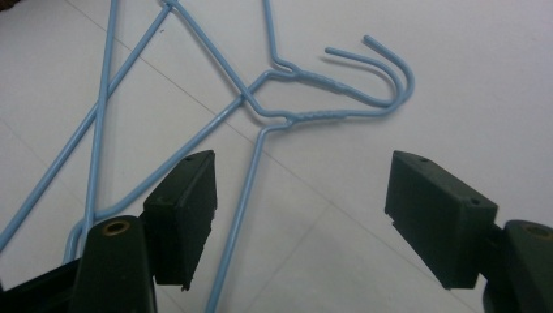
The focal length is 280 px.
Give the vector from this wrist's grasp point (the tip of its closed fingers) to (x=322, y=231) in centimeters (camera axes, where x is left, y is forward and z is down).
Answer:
(-1.7, 4.4, 3.5)

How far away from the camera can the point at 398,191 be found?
9.4cm

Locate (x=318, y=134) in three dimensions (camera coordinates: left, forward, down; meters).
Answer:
(-0.027, 0.182, -0.013)

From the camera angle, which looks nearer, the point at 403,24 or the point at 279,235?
the point at 279,235

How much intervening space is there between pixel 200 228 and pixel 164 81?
0.485ft

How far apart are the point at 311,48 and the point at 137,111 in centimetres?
13.1

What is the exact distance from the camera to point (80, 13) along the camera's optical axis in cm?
22.2

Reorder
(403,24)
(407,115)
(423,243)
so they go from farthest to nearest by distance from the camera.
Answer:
(403,24) > (407,115) > (423,243)

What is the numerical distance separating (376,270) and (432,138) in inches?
3.64

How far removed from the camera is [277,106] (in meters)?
0.190

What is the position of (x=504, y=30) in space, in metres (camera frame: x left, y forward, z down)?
(-0.182, 0.225, -0.100)

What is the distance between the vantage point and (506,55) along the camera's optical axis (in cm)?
21.4

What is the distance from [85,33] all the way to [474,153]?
0.287m

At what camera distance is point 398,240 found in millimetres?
155

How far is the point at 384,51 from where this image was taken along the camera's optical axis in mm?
211

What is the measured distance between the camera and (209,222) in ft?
0.293

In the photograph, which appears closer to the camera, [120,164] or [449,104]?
[120,164]

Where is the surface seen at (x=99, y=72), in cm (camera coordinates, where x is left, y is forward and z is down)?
(12.4, 19.9, -5.9)

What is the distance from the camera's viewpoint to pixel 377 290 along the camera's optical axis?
144 mm

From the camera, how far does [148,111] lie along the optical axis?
186mm

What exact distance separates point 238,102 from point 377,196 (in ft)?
0.345

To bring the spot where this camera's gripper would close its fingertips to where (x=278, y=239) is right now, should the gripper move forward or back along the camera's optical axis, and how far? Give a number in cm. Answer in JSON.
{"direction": "forward", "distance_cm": 4.2}

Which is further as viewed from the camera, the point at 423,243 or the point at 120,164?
the point at 120,164

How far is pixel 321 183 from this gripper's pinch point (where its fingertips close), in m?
0.060

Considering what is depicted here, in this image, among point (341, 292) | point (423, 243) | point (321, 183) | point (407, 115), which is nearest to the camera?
point (423, 243)

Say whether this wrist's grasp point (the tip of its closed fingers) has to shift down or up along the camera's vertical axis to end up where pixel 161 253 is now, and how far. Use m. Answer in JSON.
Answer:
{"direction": "down", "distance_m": 0.017}

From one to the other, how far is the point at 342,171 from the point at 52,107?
0.193 metres
